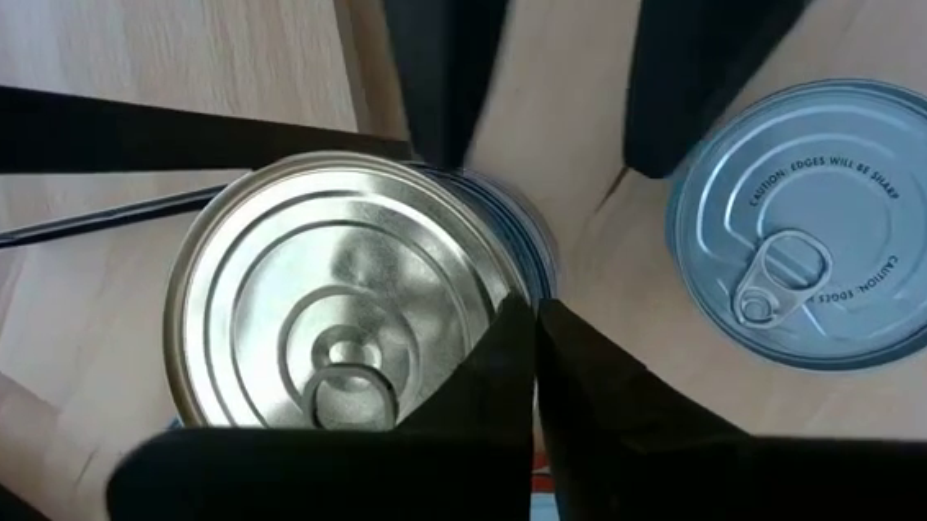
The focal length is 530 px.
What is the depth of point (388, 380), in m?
0.116
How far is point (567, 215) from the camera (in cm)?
20.2
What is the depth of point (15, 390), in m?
0.277
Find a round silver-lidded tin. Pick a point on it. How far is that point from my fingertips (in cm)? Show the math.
Where the fingertips would meet: at (517, 324), depth ≈ 11.0 cm
Round silver-lidded tin: at (829, 208), depth ≈ 15.6 cm
Forward = object depth − fingertip depth = 15.6 − 11.0 = 4.6 cm
Right of the fingertips ≈ 9.7 cm
Down from the fingertips ≈ -2.6 cm
Distance = √(forward² + right² + down²) = √(4.6² + 9.7² + (-2.6)²) = 11.0 cm
